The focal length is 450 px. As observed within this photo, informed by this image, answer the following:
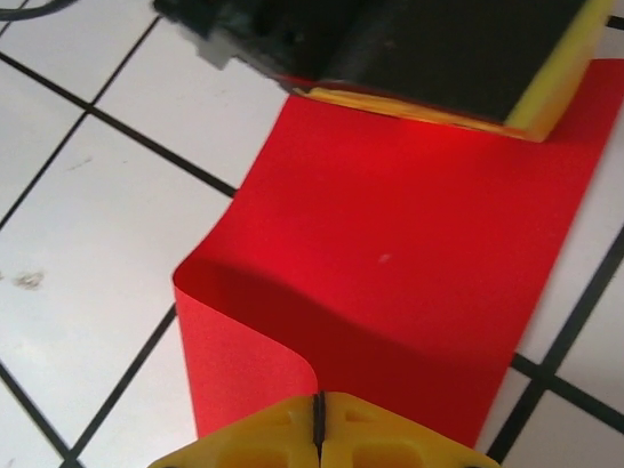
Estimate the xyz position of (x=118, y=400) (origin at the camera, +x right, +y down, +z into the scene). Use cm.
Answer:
(-6.2, 5.3, 14.1)

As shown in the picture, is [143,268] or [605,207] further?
[143,268]

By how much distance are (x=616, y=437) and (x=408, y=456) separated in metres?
0.06

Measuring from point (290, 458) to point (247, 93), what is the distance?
13.7cm

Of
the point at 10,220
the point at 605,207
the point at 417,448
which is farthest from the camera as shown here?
the point at 10,220

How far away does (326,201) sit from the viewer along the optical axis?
142 mm

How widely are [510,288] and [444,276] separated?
0.055ft

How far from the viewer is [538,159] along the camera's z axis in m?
0.12

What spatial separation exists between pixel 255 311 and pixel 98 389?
0.06m

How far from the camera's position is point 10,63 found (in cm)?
23.2

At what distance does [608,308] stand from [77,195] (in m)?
0.18

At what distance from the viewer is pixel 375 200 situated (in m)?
0.14

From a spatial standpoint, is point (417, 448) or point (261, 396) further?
point (261, 396)

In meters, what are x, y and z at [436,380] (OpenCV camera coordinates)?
(0.031, 0.037, 0.112)

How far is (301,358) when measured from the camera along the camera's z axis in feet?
0.40

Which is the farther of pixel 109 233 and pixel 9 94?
pixel 9 94

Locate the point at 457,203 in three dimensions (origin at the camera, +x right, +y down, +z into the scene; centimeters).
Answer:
(4.1, -0.8, 12.7)

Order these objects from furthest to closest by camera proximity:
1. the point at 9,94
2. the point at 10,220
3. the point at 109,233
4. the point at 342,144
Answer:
1. the point at 9,94
2. the point at 10,220
3. the point at 109,233
4. the point at 342,144

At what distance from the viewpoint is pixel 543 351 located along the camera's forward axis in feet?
0.35

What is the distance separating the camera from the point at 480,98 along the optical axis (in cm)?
8.4

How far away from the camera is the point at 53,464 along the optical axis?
0.461 ft

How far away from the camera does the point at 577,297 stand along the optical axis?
11.0 cm

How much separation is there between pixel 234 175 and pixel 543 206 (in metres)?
0.10
